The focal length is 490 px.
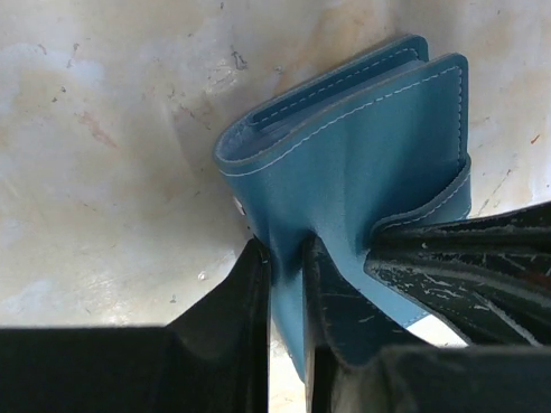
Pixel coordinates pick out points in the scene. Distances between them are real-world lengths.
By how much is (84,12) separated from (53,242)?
0.058 metres

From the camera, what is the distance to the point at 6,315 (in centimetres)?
12.9

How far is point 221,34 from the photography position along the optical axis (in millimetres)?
117

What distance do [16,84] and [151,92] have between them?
0.095ft

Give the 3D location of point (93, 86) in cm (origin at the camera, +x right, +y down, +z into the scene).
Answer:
(-4.2, -2.7, 11.0)

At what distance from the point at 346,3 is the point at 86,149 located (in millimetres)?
77

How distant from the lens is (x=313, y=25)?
12.7 cm

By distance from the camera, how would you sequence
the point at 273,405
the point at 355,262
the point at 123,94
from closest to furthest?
the point at 123,94
the point at 355,262
the point at 273,405

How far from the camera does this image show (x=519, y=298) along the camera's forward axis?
0.112 metres

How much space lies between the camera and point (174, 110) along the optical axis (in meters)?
0.122

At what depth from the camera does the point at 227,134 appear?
127mm

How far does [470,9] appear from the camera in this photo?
0.148 meters

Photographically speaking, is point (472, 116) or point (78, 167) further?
point (472, 116)

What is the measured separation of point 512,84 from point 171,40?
5.03 inches

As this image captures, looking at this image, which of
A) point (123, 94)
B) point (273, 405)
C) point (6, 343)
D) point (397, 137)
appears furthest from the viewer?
point (273, 405)

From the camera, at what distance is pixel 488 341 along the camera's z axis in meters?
0.138

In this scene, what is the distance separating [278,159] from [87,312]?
72 mm

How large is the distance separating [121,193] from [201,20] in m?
0.048

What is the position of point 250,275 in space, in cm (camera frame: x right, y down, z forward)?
(-0.6, 1.6, 11.5)

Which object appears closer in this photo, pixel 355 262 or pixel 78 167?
pixel 78 167

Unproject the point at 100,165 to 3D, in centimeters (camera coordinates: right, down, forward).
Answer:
(-4.3, -1.0, 12.0)

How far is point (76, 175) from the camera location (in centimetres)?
11.9

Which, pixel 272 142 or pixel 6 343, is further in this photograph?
pixel 272 142
